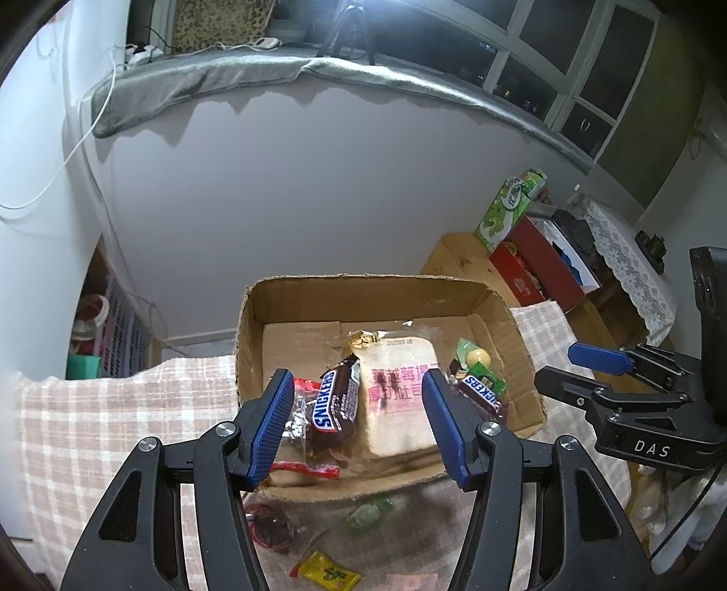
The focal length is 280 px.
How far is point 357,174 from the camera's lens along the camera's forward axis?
23.22 inches

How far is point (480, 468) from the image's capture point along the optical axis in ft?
0.20

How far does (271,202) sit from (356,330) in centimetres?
43.0

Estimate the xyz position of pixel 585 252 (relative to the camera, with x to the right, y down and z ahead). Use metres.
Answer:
(0.860, -0.189, 0.787)

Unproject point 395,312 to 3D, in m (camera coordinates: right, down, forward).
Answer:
(0.040, 0.011, 0.294)

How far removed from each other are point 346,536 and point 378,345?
0.17m

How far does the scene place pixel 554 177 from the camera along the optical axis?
769 mm

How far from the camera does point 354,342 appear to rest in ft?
0.78

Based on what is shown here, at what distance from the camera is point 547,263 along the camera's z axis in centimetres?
67.0

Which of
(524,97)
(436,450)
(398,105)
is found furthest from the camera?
(524,97)

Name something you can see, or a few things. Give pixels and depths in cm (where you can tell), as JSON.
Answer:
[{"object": "bagged bread slice", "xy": [400, 400], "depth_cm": 21.7}, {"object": "shallow cardboard box", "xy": [364, 290], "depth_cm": 26.1}, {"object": "yellow packet", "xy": [327, 575]}, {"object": "green sweet", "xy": [366, 514], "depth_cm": 18.3}]

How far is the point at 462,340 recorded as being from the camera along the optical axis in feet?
0.97

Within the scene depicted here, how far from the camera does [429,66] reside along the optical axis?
965mm

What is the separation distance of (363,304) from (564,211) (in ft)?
3.56

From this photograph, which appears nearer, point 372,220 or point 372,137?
point 372,137

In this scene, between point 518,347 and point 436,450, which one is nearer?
point 436,450

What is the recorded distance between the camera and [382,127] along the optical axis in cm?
50.4

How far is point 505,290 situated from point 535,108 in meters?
1.56
